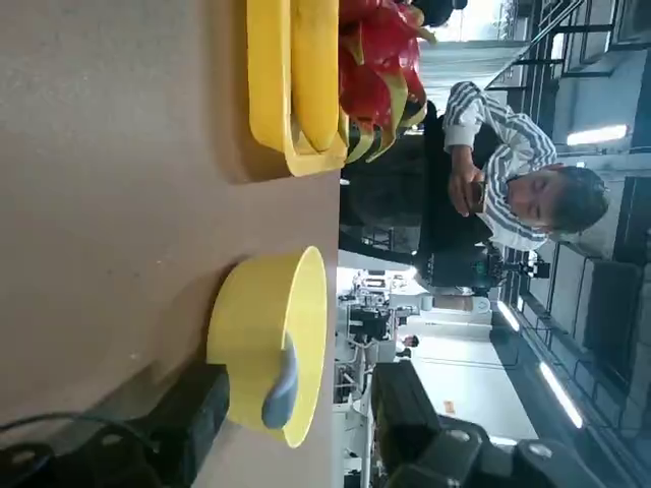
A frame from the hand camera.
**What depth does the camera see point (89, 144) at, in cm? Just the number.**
12.6

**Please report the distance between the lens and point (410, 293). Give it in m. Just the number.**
2.281

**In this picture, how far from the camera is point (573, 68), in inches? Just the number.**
221.7

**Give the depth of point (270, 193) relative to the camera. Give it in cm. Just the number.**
30.2

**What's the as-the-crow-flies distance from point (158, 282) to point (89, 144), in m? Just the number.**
0.063

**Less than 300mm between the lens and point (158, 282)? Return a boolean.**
true

